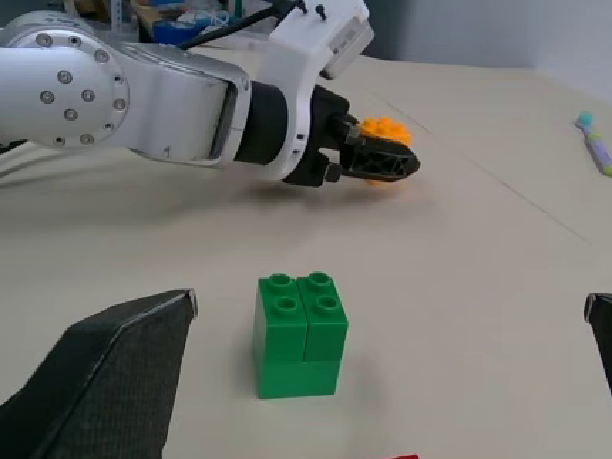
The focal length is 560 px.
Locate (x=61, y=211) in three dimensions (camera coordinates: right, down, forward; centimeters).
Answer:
(-13.8, -1.0, 33.5)

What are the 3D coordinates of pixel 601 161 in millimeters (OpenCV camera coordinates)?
(295, -69, 543)

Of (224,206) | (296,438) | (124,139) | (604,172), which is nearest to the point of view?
(296,438)

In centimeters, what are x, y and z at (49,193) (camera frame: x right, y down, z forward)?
(-15.1, -2.1, 35.1)

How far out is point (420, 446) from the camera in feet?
0.699

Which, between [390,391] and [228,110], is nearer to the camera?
[390,391]

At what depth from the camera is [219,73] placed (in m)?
0.300

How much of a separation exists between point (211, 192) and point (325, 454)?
0.706 feet

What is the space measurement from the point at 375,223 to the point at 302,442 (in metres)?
0.191

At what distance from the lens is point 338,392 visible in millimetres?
234

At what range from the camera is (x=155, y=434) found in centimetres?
8.3

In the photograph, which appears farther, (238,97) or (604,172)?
(604,172)

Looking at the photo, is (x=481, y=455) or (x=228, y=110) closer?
(x=481, y=455)

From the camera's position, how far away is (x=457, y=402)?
0.235 m

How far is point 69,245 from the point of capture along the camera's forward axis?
0.304m

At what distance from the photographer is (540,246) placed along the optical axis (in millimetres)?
376

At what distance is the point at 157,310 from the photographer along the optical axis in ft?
0.282

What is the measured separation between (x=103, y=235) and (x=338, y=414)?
0.555 feet

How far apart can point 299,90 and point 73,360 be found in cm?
27.4

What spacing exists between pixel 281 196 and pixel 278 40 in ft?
0.336

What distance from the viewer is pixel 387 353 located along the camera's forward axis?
0.259 m

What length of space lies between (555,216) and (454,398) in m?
0.242

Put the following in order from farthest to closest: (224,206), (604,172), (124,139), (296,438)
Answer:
(604,172)
(224,206)
(124,139)
(296,438)
